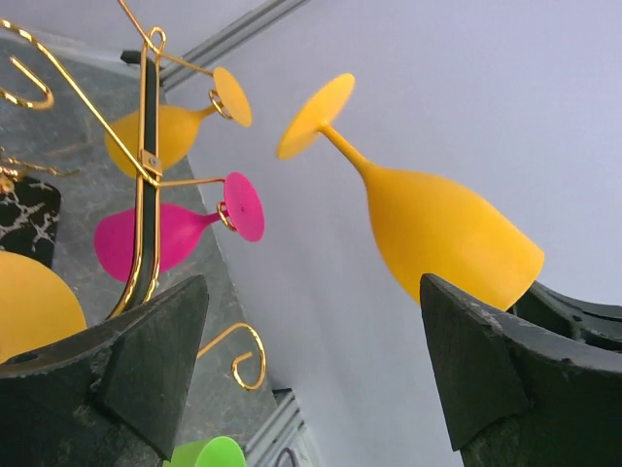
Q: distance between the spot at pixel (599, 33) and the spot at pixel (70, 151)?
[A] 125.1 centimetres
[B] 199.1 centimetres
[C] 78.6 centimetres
[C]
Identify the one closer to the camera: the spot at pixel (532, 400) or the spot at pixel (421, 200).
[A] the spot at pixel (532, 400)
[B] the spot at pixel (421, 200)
[A]
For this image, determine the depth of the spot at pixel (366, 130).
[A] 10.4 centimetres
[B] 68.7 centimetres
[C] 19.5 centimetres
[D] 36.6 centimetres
[B]
